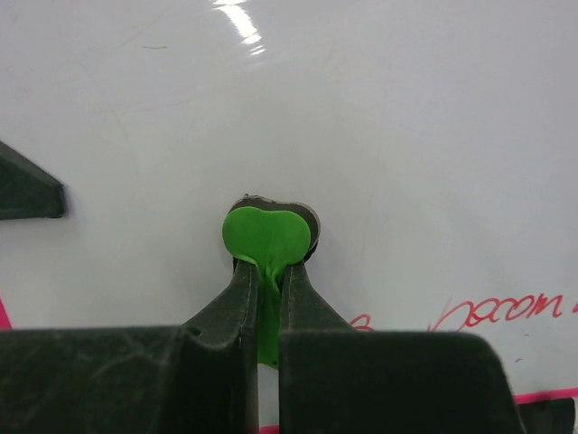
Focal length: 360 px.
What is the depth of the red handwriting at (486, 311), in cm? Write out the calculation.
True size ≈ 5.9 cm
Opposite edges: (441, 315), (560, 307)
Apparent size = sqrt((560 - 441)^2 + (315 - 307)^2) = 119 px
Depth = focal length * true size / apparent size = 360 * 5.9 / 119 = 17.8 cm
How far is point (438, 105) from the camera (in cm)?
13.7
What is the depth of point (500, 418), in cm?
2.9
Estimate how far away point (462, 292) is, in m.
0.164
